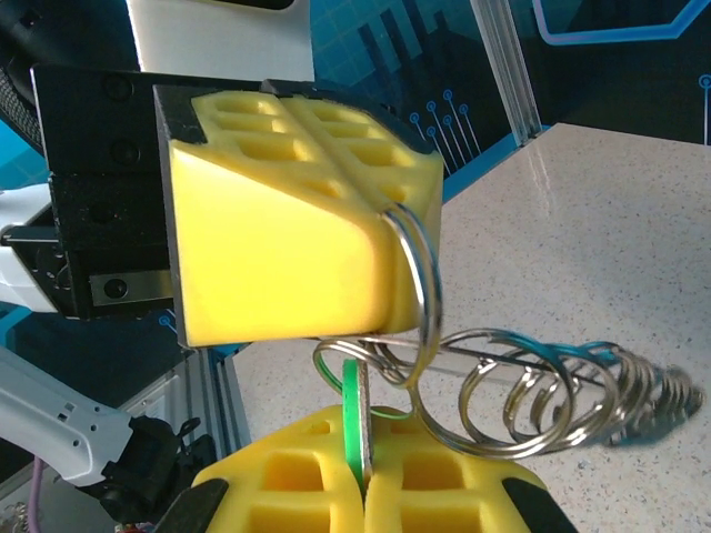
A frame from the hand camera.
### Less than 80 cm from the camera: is that where the spot at pixel x=640, y=341 is? (yes/no)
yes

### Less than 5.9 cm from the camera: is that where the spot at pixel x=283, y=441 is? (yes/no)
no

### Less than 20 cm from the camera: is that where the spot at pixel x=384, y=474 is? (yes/no)
yes

### Less than 30 cm from the camera: is that where the spot at pixel x=601, y=161 is? (yes/no)
no

### Less than 30 cm from the camera: is that where the spot at pixel x=533, y=107 is? (yes/no)
no

### Less than 30 cm from the camera: is that where the spot at pixel x=58, y=333 is? (yes/no)
no

